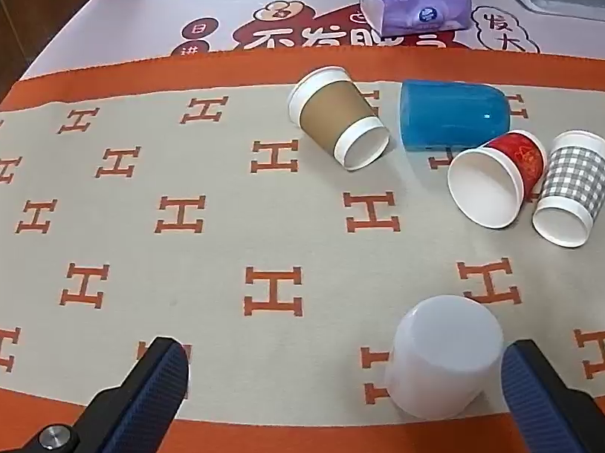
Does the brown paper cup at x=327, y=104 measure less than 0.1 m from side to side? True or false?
True
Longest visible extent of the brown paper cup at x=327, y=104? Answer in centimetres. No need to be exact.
11 cm
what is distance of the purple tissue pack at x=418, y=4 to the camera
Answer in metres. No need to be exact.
0.59 m
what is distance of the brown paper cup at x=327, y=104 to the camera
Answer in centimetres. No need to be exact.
43 cm
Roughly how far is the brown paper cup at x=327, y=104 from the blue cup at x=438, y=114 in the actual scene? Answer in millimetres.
110 mm
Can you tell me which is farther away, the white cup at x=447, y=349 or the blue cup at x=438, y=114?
The blue cup
